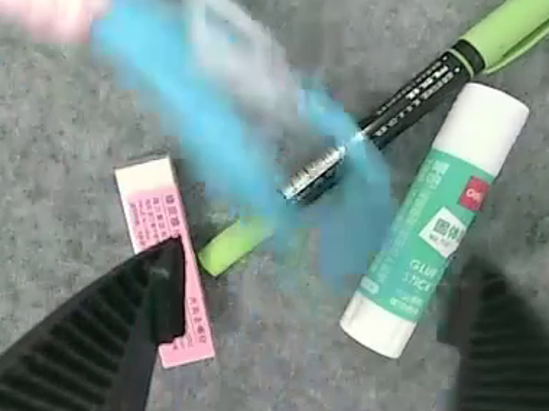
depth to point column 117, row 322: 10.9 centimeters
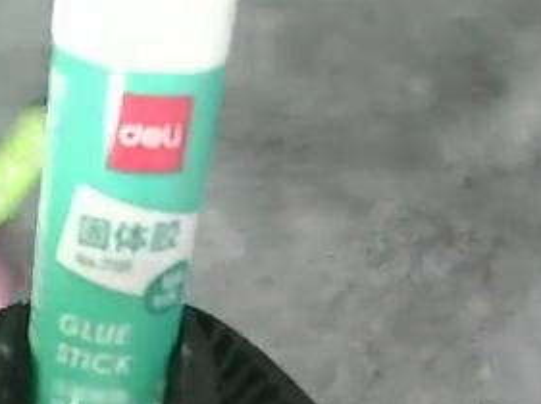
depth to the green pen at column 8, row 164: 16.6 centimeters
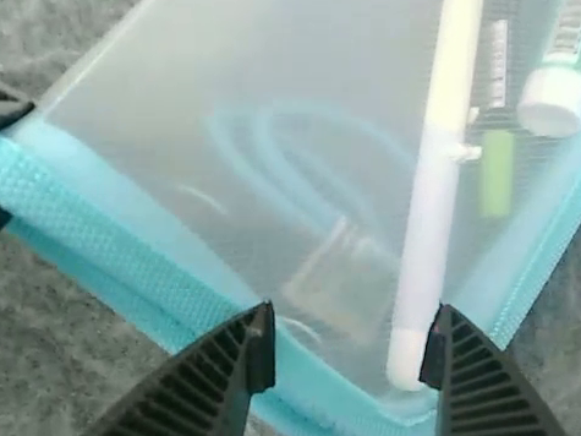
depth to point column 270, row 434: 15.8 centimeters
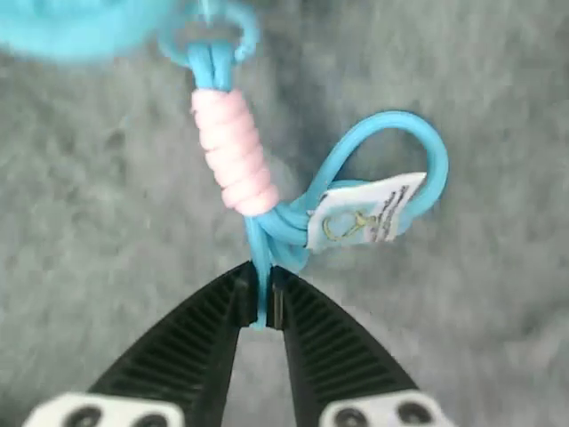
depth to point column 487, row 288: 16.6 centimeters
